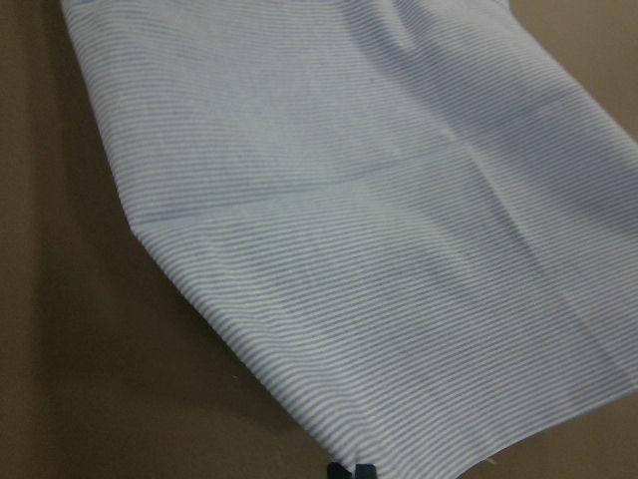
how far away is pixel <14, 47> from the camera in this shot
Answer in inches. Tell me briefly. Relative to the camera, pixel <14, 47> sits at a depth of 9.2 inches.
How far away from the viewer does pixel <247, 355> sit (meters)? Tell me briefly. The range from the camera to pixel <247, 355> is 0.184 meters.
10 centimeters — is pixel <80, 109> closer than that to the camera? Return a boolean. false
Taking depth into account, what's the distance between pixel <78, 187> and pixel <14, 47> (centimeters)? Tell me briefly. Straight-line distance, pixel <78, 187> to pixel <14, 47>: 7.9 centimeters.
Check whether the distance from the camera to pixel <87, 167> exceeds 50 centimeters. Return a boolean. false
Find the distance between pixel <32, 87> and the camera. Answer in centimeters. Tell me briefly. The depth of pixel <32, 87> is 23.6 centimeters.
